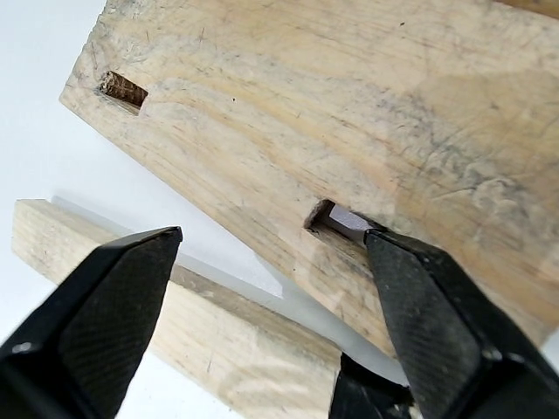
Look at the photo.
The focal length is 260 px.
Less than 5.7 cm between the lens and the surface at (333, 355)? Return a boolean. false
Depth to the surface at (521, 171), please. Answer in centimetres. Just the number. 7.9
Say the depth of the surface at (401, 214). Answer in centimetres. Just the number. 9.0
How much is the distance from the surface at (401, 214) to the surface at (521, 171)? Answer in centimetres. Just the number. 3.5
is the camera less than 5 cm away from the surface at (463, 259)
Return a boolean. false
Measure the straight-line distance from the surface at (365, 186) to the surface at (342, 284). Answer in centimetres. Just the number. 3.6
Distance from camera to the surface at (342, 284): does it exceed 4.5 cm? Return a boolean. true
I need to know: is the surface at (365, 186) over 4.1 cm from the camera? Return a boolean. true
